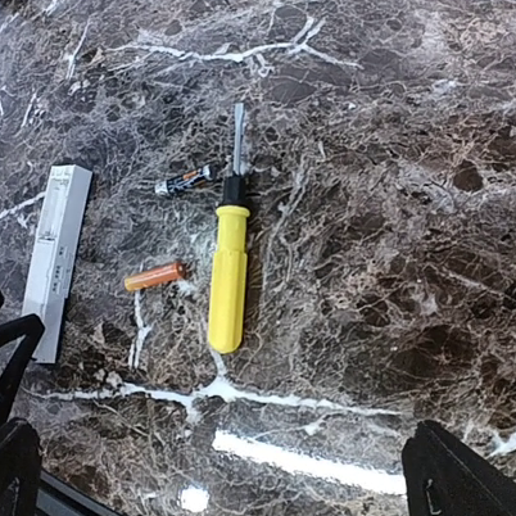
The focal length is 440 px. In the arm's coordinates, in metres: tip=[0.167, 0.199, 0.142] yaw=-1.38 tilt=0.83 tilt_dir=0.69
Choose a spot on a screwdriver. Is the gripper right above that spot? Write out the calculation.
Screwdriver: at (227, 294)
Spot straight below the gripper: (349, 389)
Gap right in the image ≈ -0.062 m
Gap up in the image ≈ 0.053 m
Image right, in the arm's axes = (cos(yaw), sin(yaw)) = (cos(-1.38), sin(-1.38)) = (0.190, -0.982)
Image up, in the arm's axes = (-sin(yaw), cos(yaw)) = (0.982, 0.190)
Move = gap right · image right + gap up · image up = -0.062 · (0.190, -0.982) + 0.053 · (0.982, 0.190) = (0.040, 0.071) m
Target = tip + move = (0.167, 0.199) + (0.040, 0.071) = (0.207, 0.270) m
Distance to move = √(0.040² + 0.071²) = 0.081 m
Lined up (within 0.02 m)? 0.081 ≥ 0.02, so no
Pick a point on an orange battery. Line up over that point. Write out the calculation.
Orange battery: at (171, 272)
Spot straight below the gripper: (349, 389)
Gap right in the image ≈ -0.105 m
Gap up in the image ≈ 0.069 m
Image right, in the arm's axes = (cos(yaw), sin(yaw)) = (cos(-1.38), sin(-1.38)) = (0.190, -0.982)
Image up, in the arm's axes = (-sin(yaw), cos(yaw)) = (0.982, 0.190)
Move = gap right · image right + gap up · image up = -0.105 · (0.190, -0.982) + 0.069 · (0.982, 0.190) = (0.048, 0.116) m
Target = tip + move = (0.167, 0.199) + (0.048, 0.116) = (0.215, 0.315) m
Distance to move = √(0.048² + 0.116²) = 0.126 m
Lined up before the move (within 0.02 m)? 0.126 ≥ 0.02, so no
